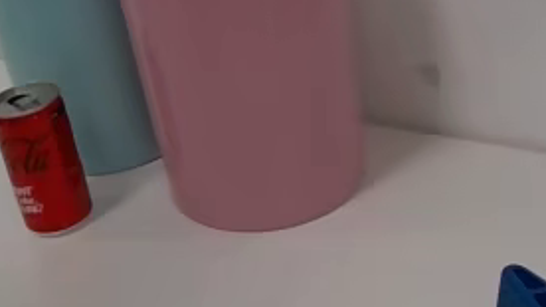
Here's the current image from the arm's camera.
In a smallest-to-largest lineup, would putting the pink bin at pixel (236, 12) before the red aluminum can at pixel (38, 147) be a mistake?

yes

If an object sitting exactly at the photo's centre swapped places with the red aluminum can at pixel (38, 147), which way would that object move, left or right?

left

